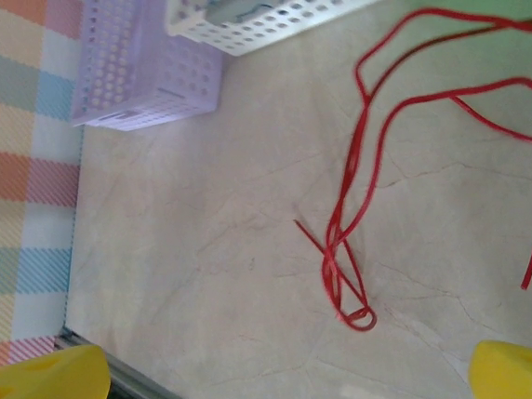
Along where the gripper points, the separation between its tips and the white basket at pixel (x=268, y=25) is 301 millimetres.
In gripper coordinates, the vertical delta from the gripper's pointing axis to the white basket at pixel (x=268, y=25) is 89 millimetres up.
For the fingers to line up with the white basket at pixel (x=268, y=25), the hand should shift 14 millimetres to the left.
